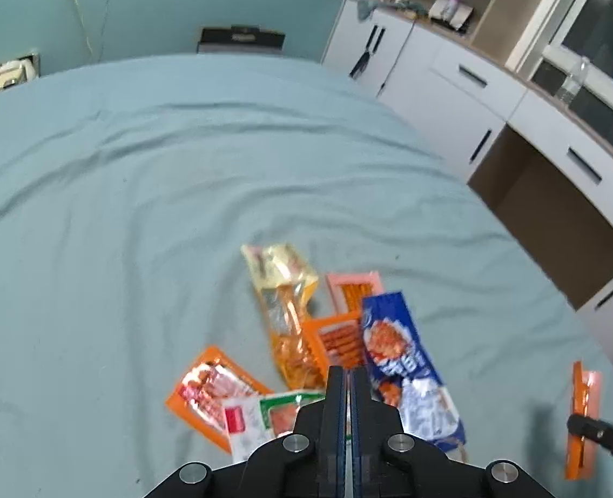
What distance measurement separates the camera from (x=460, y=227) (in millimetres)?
504

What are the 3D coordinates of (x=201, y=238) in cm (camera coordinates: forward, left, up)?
(35.1, 11.3, 1.3)

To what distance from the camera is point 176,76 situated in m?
0.635

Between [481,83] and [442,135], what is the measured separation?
0.940 ft

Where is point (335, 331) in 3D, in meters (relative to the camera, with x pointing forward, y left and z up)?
(0.288, -0.025, -0.073)

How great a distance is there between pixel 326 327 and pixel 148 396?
164mm

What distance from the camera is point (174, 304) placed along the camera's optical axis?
29.0 cm

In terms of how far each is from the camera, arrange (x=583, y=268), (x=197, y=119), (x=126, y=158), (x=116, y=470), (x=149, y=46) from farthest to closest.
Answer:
(x=149, y=46)
(x=583, y=268)
(x=197, y=119)
(x=126, y=158)
(x=116, y=470)

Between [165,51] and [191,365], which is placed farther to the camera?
[165,51]

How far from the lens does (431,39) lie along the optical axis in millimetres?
1159

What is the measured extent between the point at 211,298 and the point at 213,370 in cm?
7.2

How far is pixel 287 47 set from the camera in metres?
1.643

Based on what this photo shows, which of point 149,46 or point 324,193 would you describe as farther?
point 149,46

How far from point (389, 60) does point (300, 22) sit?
58.5 cm

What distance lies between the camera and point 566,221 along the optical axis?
1090 millimetres

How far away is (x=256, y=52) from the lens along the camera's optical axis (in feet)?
4.863

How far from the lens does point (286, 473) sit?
6.4 centimetres

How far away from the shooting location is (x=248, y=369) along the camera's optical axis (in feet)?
0.875

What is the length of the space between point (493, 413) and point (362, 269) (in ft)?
0.728

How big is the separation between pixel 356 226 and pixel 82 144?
0.432m

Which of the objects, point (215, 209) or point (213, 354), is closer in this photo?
point (213, 354)

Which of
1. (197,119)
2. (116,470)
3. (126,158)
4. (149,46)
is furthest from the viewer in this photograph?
(149,46)

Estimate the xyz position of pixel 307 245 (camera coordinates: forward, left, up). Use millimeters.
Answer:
(384, -1, 4)
